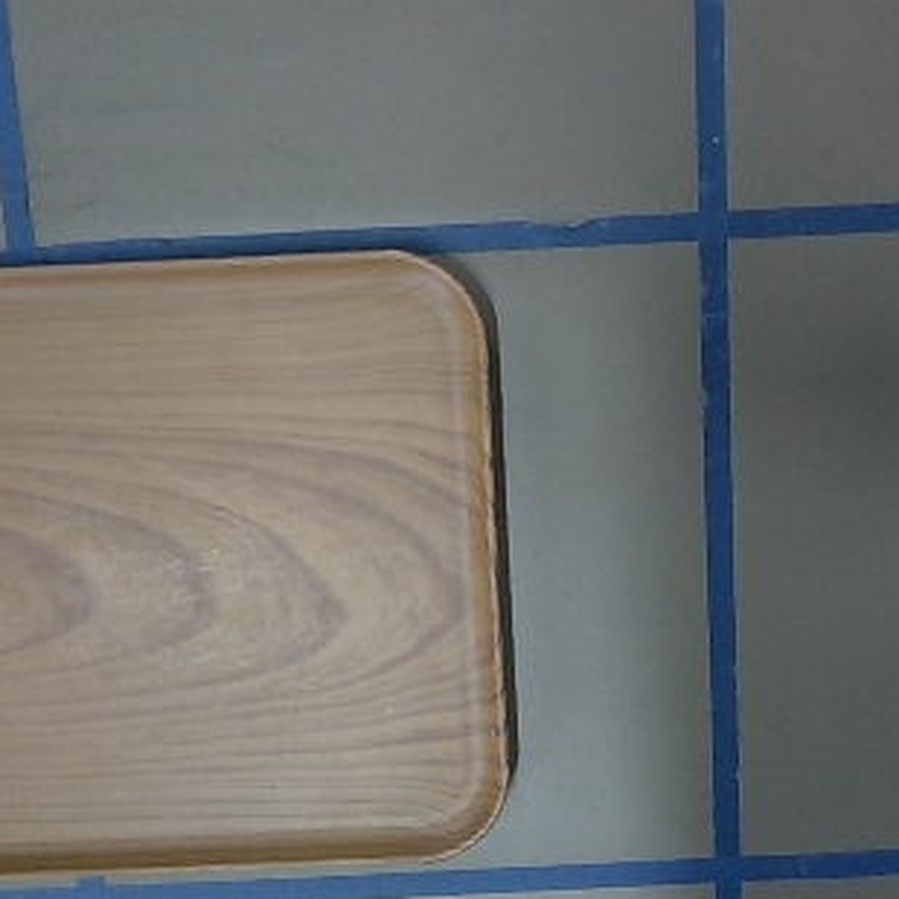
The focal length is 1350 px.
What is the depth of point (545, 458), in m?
0.49
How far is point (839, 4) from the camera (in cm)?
46.1
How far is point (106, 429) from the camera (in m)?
0.48
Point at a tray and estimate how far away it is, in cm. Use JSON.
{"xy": [85, 568], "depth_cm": 49.2}
